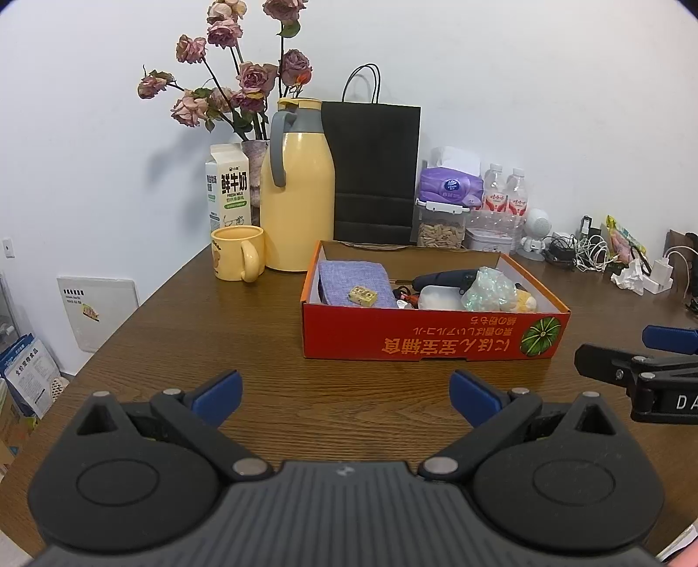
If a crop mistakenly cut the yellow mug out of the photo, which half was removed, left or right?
left

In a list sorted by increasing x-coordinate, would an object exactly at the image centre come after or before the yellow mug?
after

